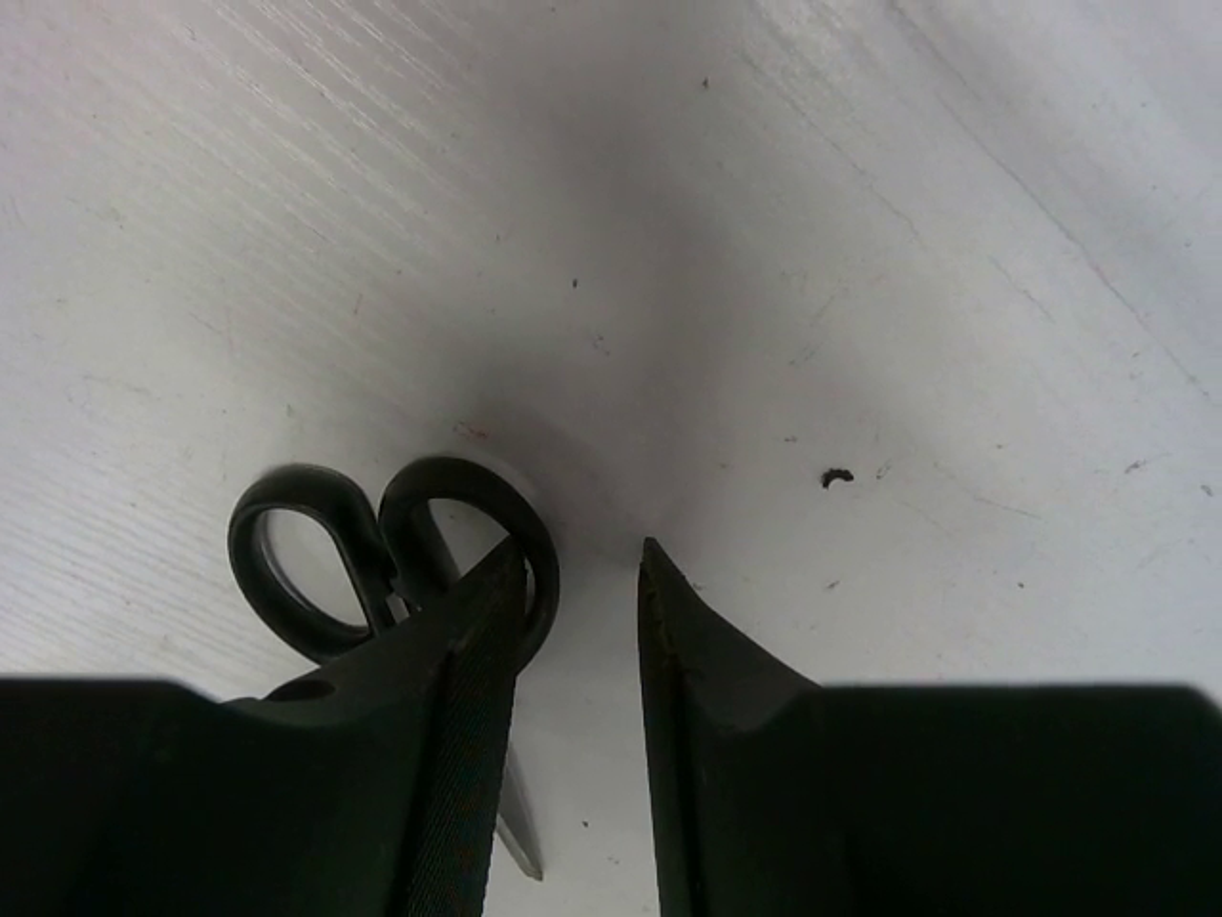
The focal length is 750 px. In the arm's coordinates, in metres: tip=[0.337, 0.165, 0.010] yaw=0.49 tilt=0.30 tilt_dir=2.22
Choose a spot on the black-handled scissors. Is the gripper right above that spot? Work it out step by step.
Black-handled scissors: at (392, 553)
Where the gripper would land: (580, 552)
Gap right in the image ~ -0.036 m
Gap up in the image ~ 0.002 m
Image right, in the arm's axes = (cos(yaw), sin(yaw)) = (cos(0.49), sin(0.49)) = (0.882, 0.471)
Image up, in the arm's axes = (-sin(yaw), cos(yaw)) = (-0.471, 0.882)
Move = gap right * image right + gap up * image up = -0.036 * (0.882, 0.471) + 0.002 * (-0.471, 0.882) = (-0.033, -0.015) m
Goal = tip + move = (0.337, 0.165) + (-0.033, -0.015) = (0.304, 0.150) m
Distance to move = sqrt((-0.033)**2 + (-0.015)**2) = 0.036 m
Lined up (within 0.02 m)? 0.036 >= 0.02, so no
